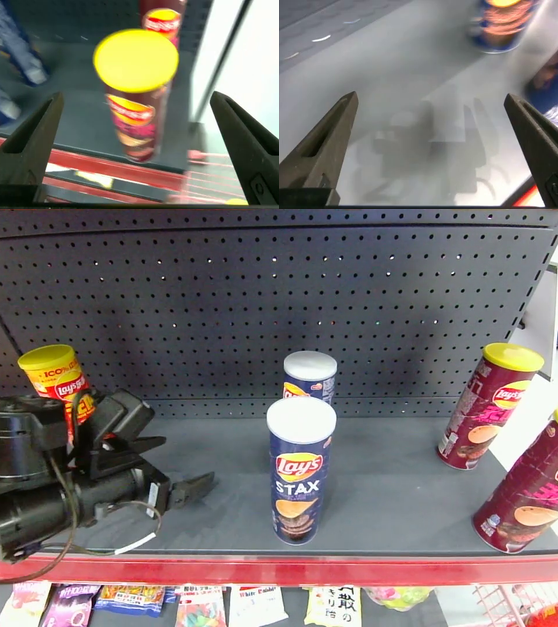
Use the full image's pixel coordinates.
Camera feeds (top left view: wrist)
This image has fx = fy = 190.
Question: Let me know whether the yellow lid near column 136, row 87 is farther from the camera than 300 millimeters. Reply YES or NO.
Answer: NO

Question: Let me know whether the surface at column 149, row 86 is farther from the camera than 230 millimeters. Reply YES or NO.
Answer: NO

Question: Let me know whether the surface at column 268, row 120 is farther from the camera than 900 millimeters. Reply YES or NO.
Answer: YES

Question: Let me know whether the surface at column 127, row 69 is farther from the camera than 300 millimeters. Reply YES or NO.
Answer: NO

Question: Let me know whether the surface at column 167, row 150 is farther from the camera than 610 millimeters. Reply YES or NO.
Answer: NO

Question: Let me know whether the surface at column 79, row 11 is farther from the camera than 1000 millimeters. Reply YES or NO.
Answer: NO

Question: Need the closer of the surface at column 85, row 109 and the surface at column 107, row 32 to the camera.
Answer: surface at column 85, row 109

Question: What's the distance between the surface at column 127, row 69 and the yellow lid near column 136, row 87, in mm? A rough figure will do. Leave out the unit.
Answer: 18

